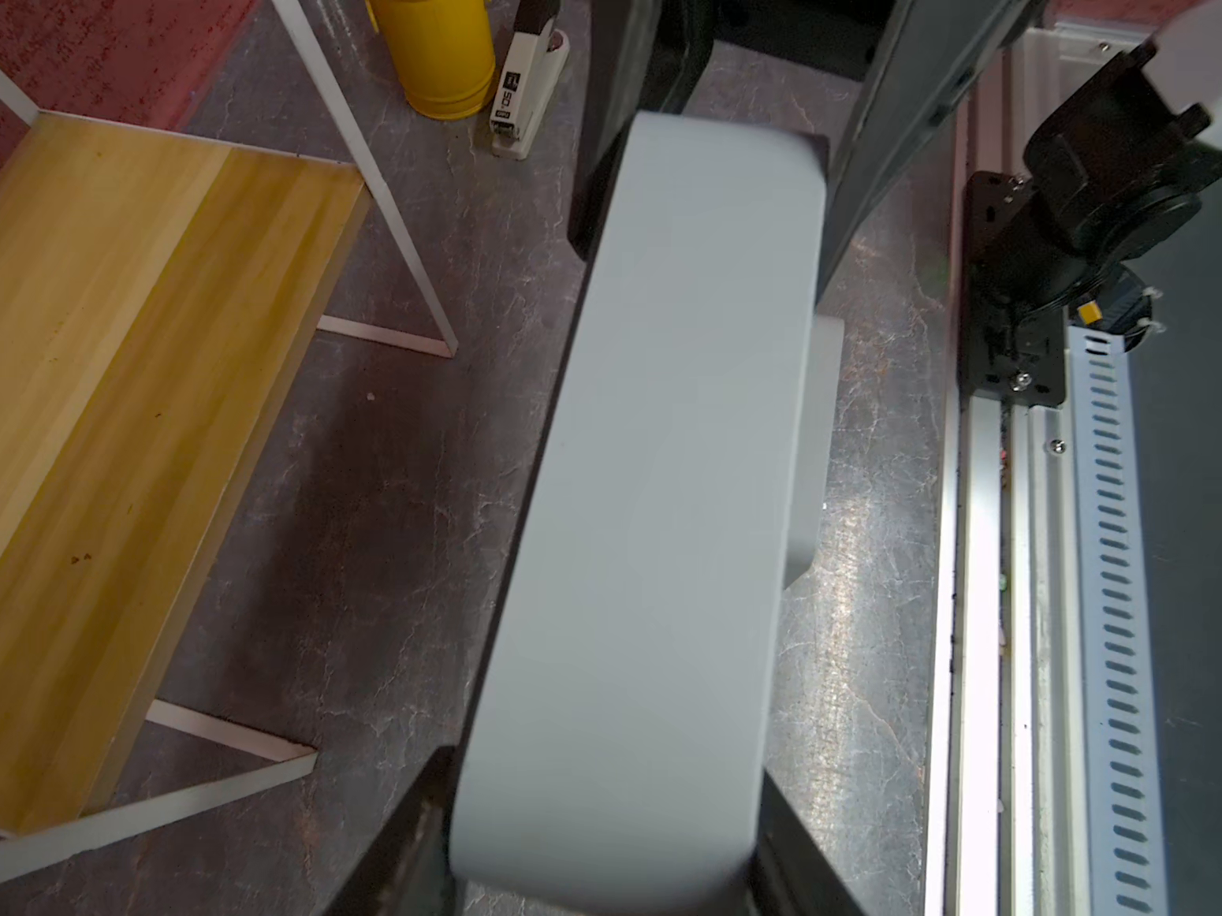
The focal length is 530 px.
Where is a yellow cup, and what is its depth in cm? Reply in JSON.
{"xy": [436, 34], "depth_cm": 43.9}
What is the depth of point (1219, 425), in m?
0.386
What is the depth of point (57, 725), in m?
0.194
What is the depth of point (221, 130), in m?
0.509
